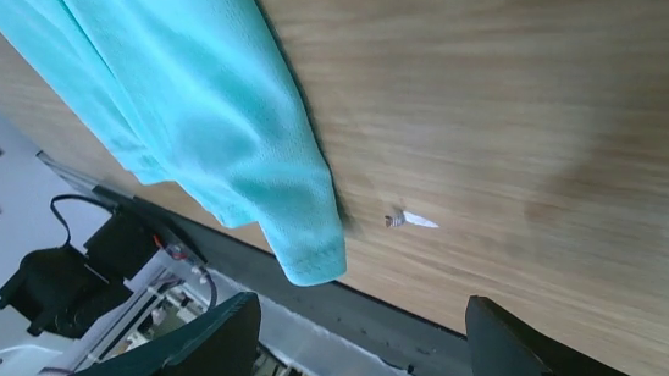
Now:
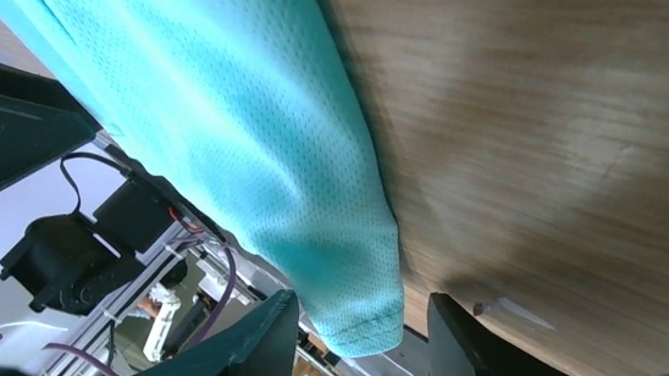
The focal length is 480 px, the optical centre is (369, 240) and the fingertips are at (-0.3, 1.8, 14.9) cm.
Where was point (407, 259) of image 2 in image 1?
[341, 203]
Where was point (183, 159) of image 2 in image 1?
[176, 141]
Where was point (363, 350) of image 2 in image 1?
[316, 279]
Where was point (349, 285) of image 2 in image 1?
[299, 217]
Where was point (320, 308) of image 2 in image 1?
[279, 238]
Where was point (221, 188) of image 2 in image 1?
[208, 152]
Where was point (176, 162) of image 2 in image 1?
[171, 146]
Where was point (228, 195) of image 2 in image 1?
[213, 156]
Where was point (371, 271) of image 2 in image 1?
[315, 207]
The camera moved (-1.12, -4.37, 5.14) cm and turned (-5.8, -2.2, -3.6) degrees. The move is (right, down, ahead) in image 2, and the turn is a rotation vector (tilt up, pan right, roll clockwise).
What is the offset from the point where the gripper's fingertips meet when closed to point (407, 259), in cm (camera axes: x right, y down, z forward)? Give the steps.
In image 1: (341, 203)
Lens distortion: small
Without the rotation = (341, 203) rotated by (5.8, 2.2, 3.6) degrees = (363, 153)
Shift in y = 153 − 259 = -106 px
Pixels from centre = 153 − 240 = -87 px
Depth = (focal length × move down − pixels from centre × move ahead) ÷ shift = (480 × (-4.37) − (-87) × 5.14) ÷ (-106) = (-2097.6 − (-447.18)) ÷ (-106) = -1650.42 ÷ (-106) = 15.6 cm
Right of the camera = (x − centre x) × depth ÷ focal length = (407 − 369) × 15.6 ÷ 480 = 1.2 cm
Down from the camera = (y − centre y) × depth ÷ focal length = (259 − 240) × 15.6 ÷ 480 = 0.6 cm
Offset = (right, down, depth) − fingertips = (1.2, 0.6, 15.6) − (-0.3, 1.8, 14.9) = (1.5, -1.2, 0.7) cm
Would the fingertips close on that exact spot? maybe
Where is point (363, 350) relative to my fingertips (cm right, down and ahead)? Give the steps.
In image 1: (316, 279)
Lens distortion: small
Without the rotation = (316, 279) rotated by (5.8, 2.2, 3.6) degrees = (334, 227)
Shift in y = 227 − 350 = -123 px
Pixels from centre = 227 − 240 = -13 px
Depth = (focal length × move down − pixels from centre × move ahead) ÷ shift = (480 × (-4.37) − (-13) × 5.14) ÷ (-123) = (-2097.6 − (-66.82)) ÷ (-123) = -2030.78 ÷ (-123) = 16.5 cm
Right of the camera = (x − centre x) × depth ÷ focal length = (363 − 369) × 16.5 ÷ 480 = -0.2 cm
Down from the camera = (y − centre y) × depth ÷ focal length = (350 − 240) × 16.5 ÷ 480 = 3.8 cm
Offset = (right, down, depth) − fingertips = (-0.2, 3.8, 16.5) − (-0.3, 1.8, 14.9) = (0.1, 2.0, 1.6) cm
Would the fingertips close on that exact spot? no
